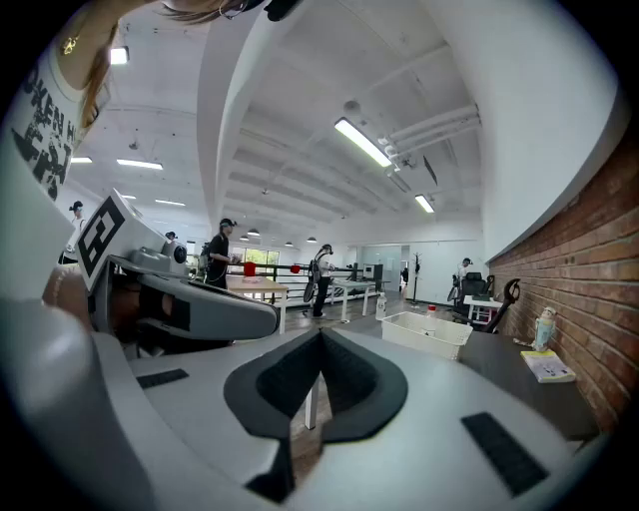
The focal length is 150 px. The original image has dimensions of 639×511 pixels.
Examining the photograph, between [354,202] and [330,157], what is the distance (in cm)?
259.8

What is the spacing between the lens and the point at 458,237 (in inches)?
147.83

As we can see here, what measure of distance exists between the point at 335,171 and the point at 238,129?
7.901 ft

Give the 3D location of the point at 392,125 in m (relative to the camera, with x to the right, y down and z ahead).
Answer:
(1.057, -1.934, 1.711)

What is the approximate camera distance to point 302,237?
252.57 inches

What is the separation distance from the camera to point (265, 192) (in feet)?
12.500

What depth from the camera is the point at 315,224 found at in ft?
21.543

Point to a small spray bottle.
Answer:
(544, 326)

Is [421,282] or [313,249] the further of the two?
[313,249]

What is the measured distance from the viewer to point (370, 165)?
10.378 feet

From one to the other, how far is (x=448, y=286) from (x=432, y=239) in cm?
166.5

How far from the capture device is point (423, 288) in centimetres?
452.4

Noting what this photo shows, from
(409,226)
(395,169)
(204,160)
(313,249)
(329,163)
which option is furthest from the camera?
(313,249)

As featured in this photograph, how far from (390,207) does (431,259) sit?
231.9cm

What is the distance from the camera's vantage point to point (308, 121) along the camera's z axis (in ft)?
6.656

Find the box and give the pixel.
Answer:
(428, 335)

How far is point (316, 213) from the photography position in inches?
244.42

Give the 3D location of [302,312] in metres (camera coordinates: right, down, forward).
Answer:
(-0.456, 1.336, 3.311)

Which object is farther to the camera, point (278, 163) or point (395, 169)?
point (278, 163)
